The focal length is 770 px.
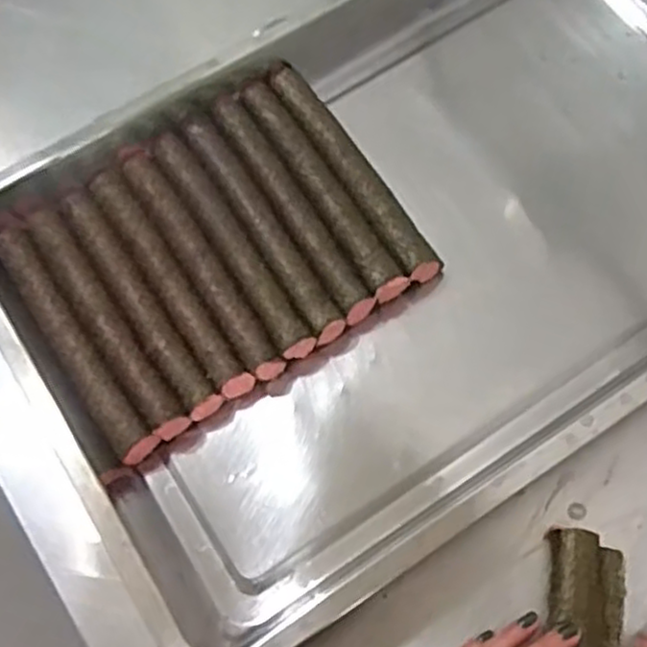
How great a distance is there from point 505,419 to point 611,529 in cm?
9.7

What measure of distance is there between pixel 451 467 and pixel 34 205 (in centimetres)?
34.9

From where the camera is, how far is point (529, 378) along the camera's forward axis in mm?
505

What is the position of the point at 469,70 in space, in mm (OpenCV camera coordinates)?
(118, -201, 624)

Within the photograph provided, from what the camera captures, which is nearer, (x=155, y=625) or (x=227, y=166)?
(x=155, y=625)

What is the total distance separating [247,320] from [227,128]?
15.8 cm

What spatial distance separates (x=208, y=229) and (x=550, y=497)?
0.976ft

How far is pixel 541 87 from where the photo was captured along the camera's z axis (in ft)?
2.012

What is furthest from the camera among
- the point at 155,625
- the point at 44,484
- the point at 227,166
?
the point at 227,166

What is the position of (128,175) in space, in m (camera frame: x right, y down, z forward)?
(-0.139, -0.105, 0.581)

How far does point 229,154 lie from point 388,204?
12.3 cm

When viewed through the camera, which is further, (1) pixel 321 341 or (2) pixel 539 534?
(1) pixel 321 341

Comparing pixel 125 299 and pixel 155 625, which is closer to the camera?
pixel 155 625

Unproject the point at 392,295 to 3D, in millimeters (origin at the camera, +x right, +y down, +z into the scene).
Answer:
(48, -19, 534)

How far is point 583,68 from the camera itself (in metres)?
0.614

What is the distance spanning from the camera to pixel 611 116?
23.62 inches

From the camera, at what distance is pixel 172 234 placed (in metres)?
0.560

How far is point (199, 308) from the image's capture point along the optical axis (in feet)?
1.756

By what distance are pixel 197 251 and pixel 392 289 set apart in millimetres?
139

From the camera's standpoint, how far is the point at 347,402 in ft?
1.710

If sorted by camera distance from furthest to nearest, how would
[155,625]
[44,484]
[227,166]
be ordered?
[227,166], [44,484], [155,625]

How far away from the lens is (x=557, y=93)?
61.1 cm

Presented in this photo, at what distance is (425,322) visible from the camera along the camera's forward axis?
1.781ft
